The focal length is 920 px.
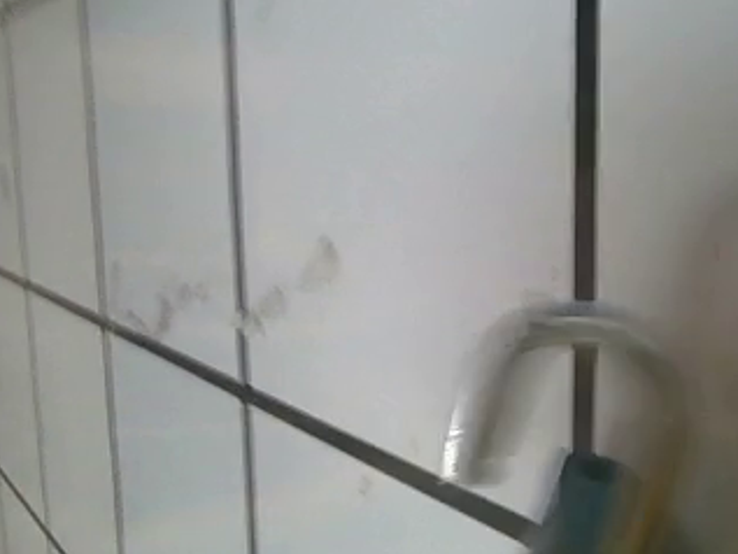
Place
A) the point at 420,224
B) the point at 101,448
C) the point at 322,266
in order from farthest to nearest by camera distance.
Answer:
the point at 101,448 → the point at 322,266 → the point at 420,224

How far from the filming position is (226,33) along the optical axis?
0.611ft

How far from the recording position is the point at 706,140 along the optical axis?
0.292ft

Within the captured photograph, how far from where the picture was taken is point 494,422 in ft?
0.402

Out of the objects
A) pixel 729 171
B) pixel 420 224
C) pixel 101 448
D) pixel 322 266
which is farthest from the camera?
pixel 101 448

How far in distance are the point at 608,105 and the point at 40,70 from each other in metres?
0.259

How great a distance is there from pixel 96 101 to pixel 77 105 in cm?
2.2

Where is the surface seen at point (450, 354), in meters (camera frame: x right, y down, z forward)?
(0.012, 0.011, 0.130)

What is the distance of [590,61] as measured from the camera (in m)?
0.102

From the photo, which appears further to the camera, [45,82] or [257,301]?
[45,82]

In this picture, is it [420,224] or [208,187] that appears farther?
[208,187]

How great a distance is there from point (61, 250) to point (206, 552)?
13.4cm

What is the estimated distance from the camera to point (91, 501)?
312 mm

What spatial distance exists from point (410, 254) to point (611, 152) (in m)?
0.043

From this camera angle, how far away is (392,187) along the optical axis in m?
0.140

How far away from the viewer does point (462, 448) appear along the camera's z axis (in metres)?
0.129

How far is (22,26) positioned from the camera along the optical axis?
0.332m

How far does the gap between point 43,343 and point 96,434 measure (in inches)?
2.72

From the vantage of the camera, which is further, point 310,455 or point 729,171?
point 310,455

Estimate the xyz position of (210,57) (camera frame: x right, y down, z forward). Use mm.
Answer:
(-32, -45, 194)

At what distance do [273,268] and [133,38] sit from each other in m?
0.090

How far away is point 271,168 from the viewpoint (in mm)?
175

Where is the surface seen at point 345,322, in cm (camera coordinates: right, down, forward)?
(-0.3, 0.8, 15.5)
